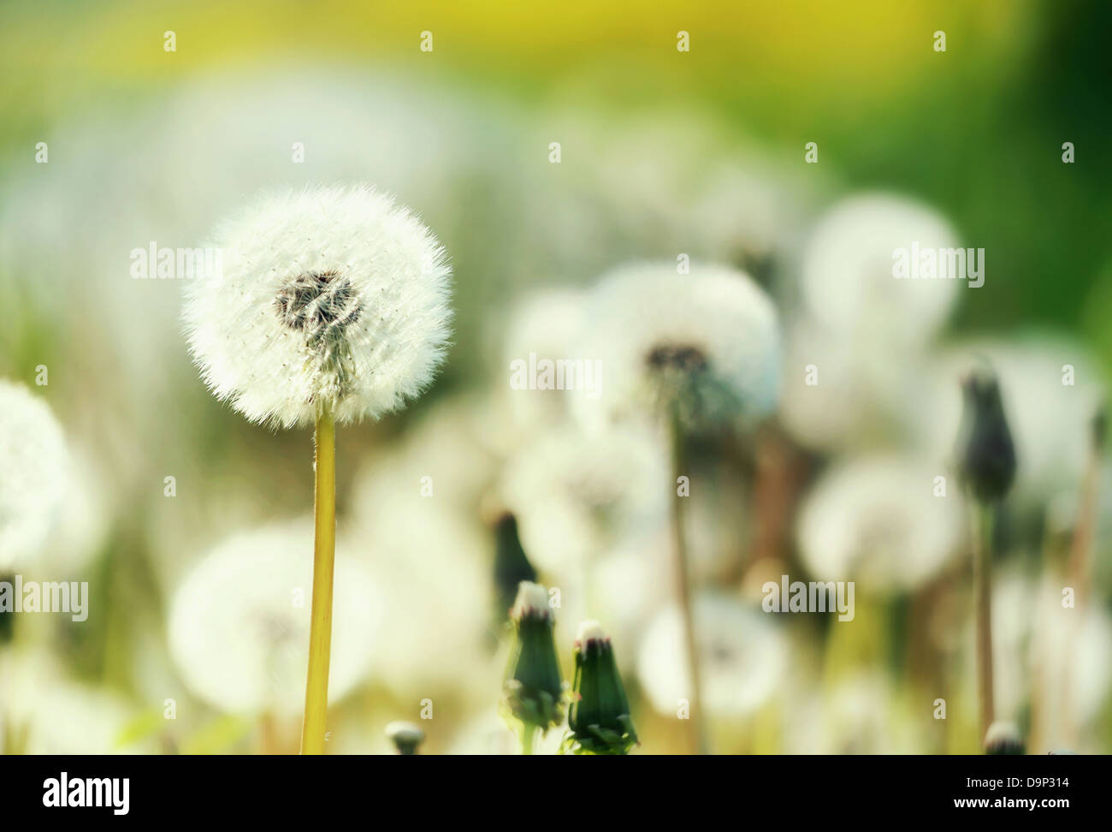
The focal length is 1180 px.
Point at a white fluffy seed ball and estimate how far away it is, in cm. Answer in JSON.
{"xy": [321, 308], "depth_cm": 20.0}
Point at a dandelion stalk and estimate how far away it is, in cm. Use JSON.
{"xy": [686, 585], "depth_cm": 23.2}
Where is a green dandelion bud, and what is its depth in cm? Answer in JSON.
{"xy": [534, 665], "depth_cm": 20.2}
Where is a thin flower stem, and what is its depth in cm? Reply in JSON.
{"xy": [322, 590], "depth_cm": 19.8}
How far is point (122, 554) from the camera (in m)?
0.235
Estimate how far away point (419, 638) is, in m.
0.236
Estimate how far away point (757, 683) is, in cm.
23.8
